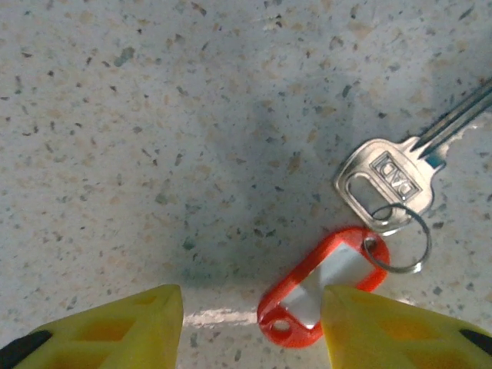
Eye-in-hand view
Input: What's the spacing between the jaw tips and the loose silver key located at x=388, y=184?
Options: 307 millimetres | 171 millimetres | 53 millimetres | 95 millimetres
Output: 53 millimetres
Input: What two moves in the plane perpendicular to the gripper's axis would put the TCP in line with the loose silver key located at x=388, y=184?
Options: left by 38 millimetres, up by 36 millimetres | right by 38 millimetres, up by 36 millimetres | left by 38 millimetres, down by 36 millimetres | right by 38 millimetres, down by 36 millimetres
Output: right by 38 millimetres, up by 36 millimetres
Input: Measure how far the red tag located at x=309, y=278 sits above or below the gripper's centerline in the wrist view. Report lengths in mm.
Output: Up by 5 millimetres
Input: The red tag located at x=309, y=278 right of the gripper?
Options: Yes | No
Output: Yes
